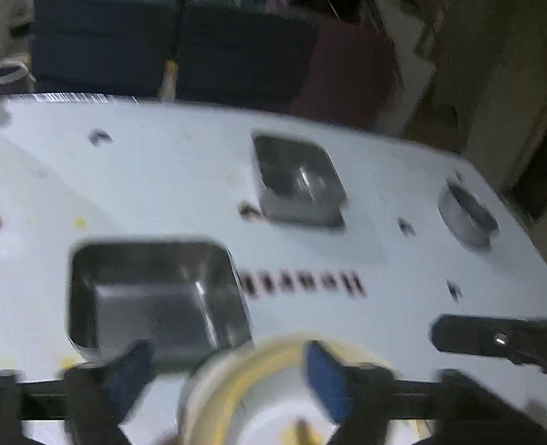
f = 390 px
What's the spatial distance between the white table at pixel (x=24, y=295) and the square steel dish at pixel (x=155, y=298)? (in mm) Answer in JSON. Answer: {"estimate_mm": 114}
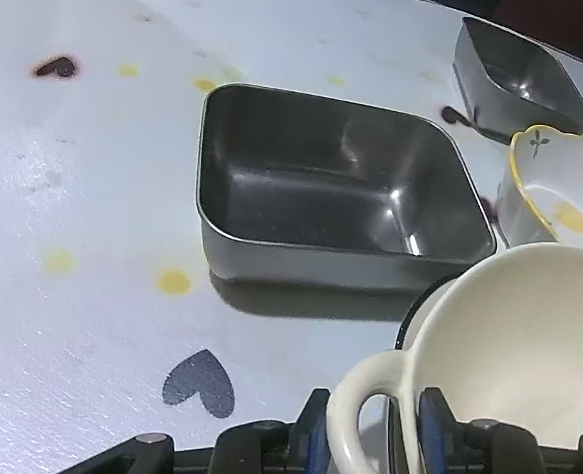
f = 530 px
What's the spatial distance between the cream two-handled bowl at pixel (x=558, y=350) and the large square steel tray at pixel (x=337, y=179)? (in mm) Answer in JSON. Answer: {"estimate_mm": 145}
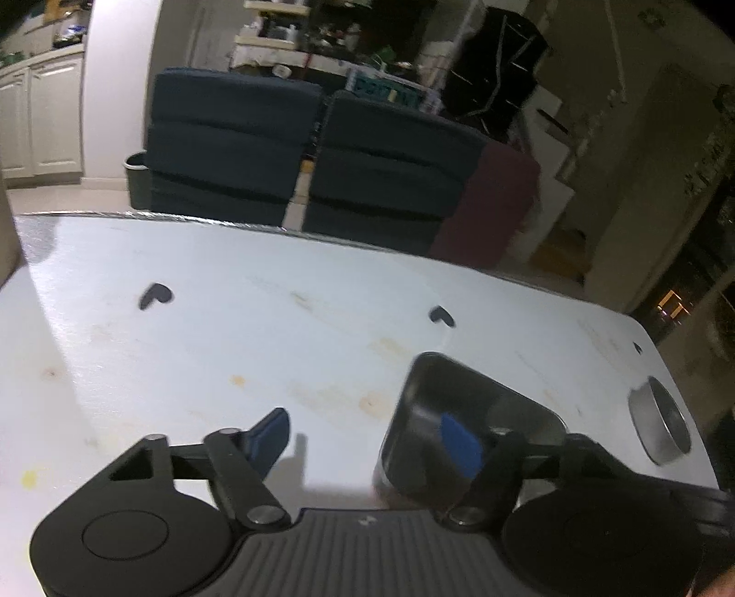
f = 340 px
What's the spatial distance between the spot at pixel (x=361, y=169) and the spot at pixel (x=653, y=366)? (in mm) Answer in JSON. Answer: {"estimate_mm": 677}
